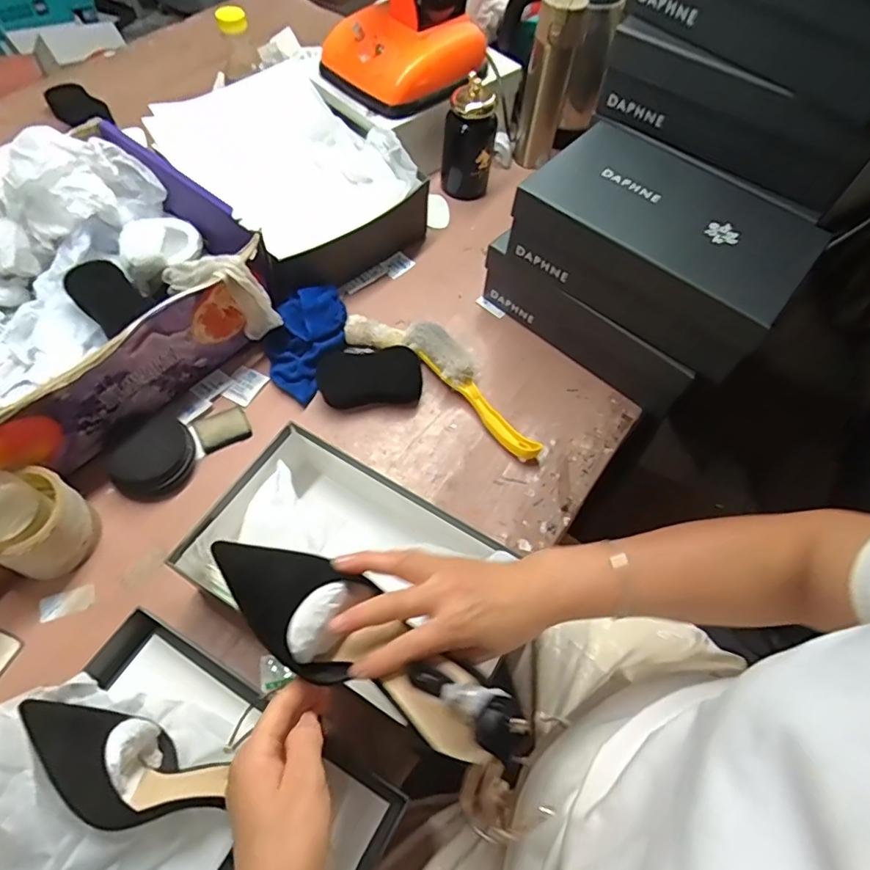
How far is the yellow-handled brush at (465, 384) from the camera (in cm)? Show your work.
Opposite edges: (414, 324), (538, 458)
True size parallel to the image plane ≈ 22.7 cm
Size in pixels = √((538 - 414)² + (458 - 324)²) = 183 px
Focal length ≈ 550 px
Depth = focal length · true size / size in pixels = 550 · 22.7 / 183 = 68.2 cm
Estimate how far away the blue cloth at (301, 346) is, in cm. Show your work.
Opposite edges: (333, 286), (276, 387)
True size parallel to the image plane ≈ 14.7 cm
Size in pixels = √((333 - 276)² + (387 - 286)²) = 116 px
Depth = focal length · true size / size in pixels = 550 · 14.7 / 116 = 69.7 cm
